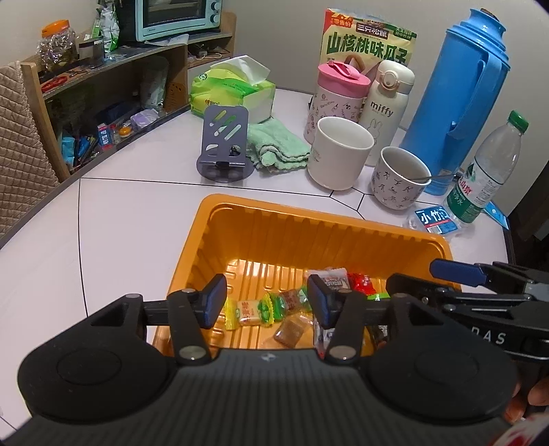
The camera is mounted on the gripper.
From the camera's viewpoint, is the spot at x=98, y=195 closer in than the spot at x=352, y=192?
yes
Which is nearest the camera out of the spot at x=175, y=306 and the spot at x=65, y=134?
The spot at x=175, y=306 is closest.
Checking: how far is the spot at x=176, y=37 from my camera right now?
The camera is 79.6 centimetres from the spot at x=176, y=37.
